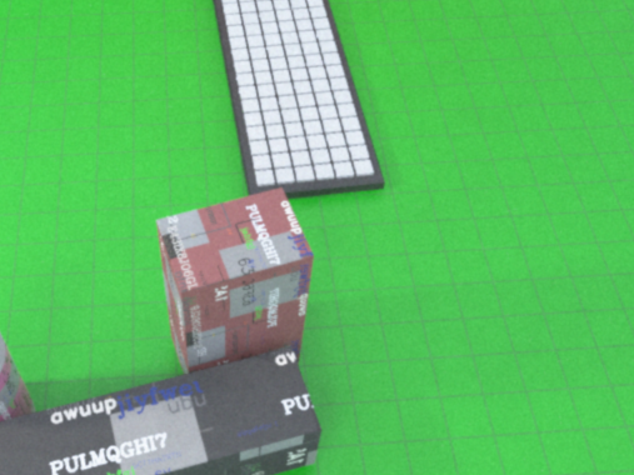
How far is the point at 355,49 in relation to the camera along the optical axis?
0.911m

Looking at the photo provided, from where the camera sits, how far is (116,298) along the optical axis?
701mm

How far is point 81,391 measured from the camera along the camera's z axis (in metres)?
0.647

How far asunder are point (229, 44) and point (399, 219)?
0.277m

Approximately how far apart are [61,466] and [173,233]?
0.177m

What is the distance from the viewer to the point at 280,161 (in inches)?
30.90

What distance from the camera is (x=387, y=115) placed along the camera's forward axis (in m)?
0.855

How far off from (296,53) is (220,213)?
1.206 ft

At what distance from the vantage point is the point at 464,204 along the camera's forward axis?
31.25 inches

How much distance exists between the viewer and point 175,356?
2.207 ft

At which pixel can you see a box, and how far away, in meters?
(235, 280), 0.533 meters

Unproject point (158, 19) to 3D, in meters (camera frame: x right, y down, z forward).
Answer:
(-0.180, -0.247, 0.918)

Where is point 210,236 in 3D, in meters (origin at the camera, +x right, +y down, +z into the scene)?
(-0.071, 0.000, 0.546)

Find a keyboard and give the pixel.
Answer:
(290, 80)

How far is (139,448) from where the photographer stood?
1.822ft

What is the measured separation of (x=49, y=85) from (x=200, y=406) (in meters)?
0.437
